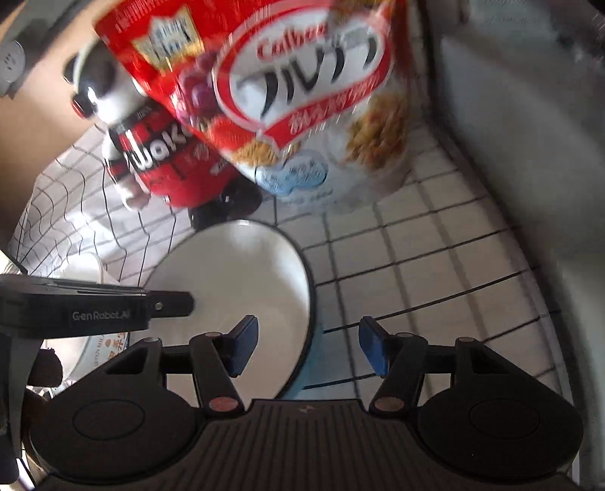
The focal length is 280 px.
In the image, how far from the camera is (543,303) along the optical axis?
151mm

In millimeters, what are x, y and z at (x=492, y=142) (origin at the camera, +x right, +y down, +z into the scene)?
(139, -85, 167)

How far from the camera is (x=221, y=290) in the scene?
0.187 metres

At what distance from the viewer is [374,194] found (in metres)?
0.239

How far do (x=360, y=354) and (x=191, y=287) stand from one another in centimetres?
12.8

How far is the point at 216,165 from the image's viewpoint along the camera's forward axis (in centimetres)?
23.2

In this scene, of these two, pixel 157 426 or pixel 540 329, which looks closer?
pixel 157 426

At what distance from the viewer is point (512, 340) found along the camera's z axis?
150mm

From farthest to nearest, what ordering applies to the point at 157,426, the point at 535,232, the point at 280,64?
the point at 280,64 > the point at 535,232 > the point at 157,426

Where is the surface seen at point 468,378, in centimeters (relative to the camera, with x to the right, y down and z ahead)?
(4.2, 3.2, 6.1)

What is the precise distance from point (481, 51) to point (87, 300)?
0.275 metres

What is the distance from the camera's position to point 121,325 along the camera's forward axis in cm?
11.5

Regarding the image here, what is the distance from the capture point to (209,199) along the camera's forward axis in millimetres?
256

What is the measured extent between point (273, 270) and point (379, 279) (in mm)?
85

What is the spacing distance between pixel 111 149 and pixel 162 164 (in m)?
0.062

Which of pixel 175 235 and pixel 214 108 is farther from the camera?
pixel 175 235

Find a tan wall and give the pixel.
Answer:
[34, 125]

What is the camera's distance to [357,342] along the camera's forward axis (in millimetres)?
190
